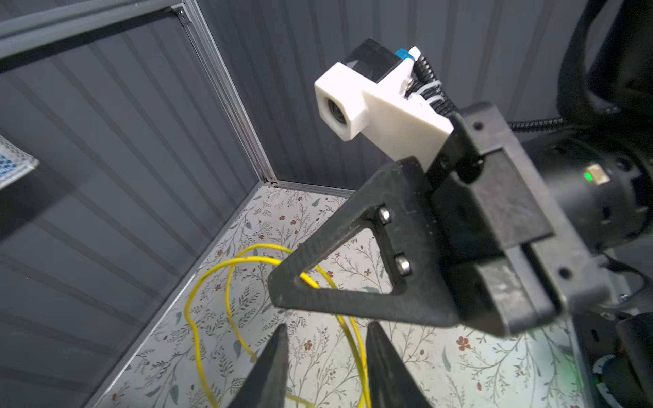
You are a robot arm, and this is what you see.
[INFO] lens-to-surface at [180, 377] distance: 410 millimetres
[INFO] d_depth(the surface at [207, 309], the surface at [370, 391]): 406 millimetres
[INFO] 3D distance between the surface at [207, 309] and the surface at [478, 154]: 559 millimetres
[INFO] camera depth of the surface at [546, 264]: 63 millimetres
